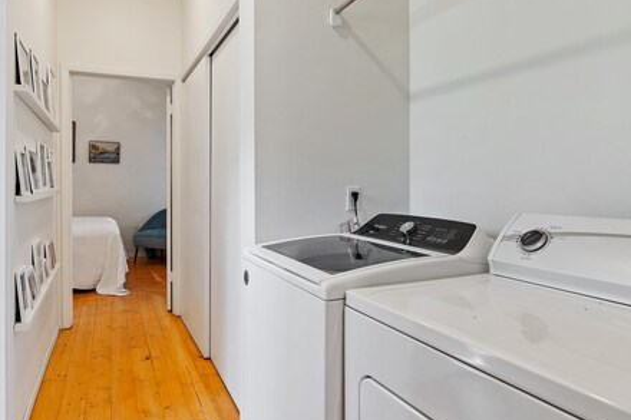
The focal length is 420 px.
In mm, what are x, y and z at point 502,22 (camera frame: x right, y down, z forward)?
(650, -659, 1487)

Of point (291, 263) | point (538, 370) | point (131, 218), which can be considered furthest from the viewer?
point (131, 218)

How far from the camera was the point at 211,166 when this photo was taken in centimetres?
262

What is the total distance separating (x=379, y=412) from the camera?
0.90m

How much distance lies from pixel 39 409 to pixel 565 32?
273cm

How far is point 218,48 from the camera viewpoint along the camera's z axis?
94.6 inches

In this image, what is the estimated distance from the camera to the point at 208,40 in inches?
93.2

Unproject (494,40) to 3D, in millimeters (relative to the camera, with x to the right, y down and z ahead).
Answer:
(634, -608, 1523)

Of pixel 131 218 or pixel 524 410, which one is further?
pixel 131 218

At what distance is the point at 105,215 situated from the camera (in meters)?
6.12

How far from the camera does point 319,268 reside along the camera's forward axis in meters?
1.19

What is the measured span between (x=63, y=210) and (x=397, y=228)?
2.65 metres

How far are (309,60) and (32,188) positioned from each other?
1.38 m

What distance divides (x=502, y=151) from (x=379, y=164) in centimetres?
50

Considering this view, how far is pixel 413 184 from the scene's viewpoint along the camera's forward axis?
1913mm

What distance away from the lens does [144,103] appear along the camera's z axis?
6.31 metres

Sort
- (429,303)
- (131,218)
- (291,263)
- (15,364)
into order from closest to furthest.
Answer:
(429,303), (291,263), (15,364), (131,218)

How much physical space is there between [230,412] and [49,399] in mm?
962

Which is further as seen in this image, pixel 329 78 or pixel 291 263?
pixel 329 78

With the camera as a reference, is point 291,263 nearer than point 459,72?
Yes

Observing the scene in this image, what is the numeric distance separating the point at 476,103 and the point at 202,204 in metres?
1.80

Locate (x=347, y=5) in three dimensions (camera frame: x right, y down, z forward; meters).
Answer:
(0.12, -0.78, 1.57)

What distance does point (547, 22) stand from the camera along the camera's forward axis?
4.43 ft
